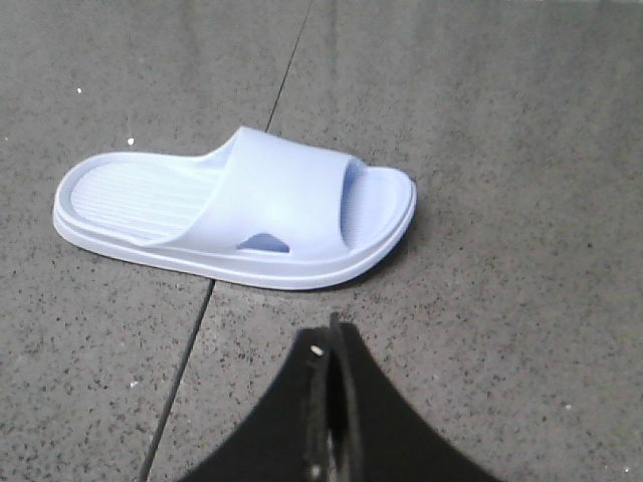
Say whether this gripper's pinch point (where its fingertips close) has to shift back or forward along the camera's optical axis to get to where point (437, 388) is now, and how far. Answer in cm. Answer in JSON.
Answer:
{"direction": "forward", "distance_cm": 14.1}

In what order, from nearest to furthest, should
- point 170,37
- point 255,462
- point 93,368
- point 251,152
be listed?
point 255,462 < point 93,368 < point 251,152 < point 170,37

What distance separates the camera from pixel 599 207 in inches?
13.68

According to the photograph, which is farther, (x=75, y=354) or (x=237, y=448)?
(x=75, y=354)

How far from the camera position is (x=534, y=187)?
1.193 ft

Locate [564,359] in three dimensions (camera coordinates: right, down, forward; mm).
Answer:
(132, 70, 268)

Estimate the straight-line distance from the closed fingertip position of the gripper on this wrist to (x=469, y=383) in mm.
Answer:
169

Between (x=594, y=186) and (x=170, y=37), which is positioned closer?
(x=594, y=186)

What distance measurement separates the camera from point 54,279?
0.312 meters

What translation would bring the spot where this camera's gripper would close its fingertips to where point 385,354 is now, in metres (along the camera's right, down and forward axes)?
(0.034, 0.037, 0.155)

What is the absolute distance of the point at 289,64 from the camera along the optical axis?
0.499 meters

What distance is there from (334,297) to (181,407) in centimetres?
10.4

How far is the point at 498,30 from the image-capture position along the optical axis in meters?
0.545

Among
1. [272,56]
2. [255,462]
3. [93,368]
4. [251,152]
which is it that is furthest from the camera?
[272,56]

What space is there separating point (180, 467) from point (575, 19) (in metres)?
0.594

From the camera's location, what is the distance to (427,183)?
36.9 centimetres

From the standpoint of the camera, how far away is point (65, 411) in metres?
0.253

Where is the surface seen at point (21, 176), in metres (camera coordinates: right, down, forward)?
(-0.226, -0.041, 0.381)

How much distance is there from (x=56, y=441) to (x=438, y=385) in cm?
19.2

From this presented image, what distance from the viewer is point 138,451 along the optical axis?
23.9cm

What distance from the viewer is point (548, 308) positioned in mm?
291

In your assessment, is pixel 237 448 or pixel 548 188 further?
pixel 548 188

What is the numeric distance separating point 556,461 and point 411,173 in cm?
21.3

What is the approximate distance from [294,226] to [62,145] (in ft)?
0.782

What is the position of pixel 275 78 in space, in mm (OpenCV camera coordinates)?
(-41, -145, 479)

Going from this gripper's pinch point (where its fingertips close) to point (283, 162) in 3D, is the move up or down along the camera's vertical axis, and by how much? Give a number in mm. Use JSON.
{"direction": "up", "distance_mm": 74}

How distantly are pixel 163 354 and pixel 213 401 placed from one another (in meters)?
0.042
